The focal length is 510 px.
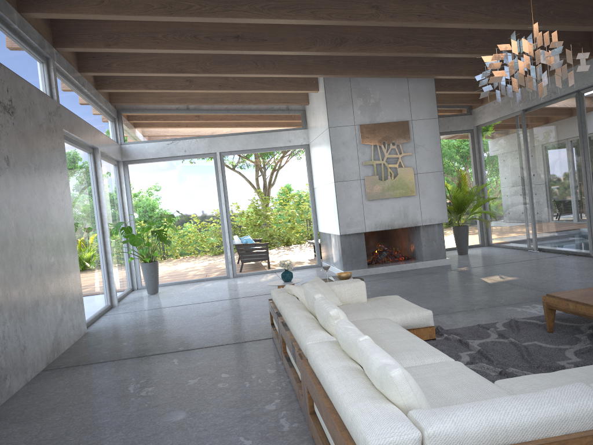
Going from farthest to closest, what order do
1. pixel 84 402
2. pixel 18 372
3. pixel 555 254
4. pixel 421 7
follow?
pixel 555 254, pixel 421 7, pixel 18 372, pixel 84 402

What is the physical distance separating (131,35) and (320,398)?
5982 millimetres

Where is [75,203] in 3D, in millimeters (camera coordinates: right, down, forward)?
(-3156, -277, 7337)

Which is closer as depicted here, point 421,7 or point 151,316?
point 421,7

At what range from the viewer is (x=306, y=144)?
1114 cm

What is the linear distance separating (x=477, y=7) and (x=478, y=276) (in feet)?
12.6

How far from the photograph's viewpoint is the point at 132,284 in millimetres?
10637

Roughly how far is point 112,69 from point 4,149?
360cm

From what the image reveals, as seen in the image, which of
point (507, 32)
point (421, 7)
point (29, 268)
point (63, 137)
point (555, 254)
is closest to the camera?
point (29, 268)

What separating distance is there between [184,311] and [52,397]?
10.9 ft

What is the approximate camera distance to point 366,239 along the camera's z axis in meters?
11.3

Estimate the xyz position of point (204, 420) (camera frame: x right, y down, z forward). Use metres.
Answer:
(-0.61, 1.30, 3.39)

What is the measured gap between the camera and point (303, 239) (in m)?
11.2

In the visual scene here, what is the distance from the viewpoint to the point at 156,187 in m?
10.8

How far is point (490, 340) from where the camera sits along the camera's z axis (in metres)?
4.44

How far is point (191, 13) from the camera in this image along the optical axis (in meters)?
5.82

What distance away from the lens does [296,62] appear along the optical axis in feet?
27.4

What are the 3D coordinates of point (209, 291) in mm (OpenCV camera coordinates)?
(-1582, 1246, 9324)

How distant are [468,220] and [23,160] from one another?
8332mm

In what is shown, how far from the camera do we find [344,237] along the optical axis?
9260mm

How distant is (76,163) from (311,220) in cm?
516

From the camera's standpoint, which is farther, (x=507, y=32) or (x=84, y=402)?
(x=507, y=32)

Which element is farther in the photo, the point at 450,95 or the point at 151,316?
the point at 450,95
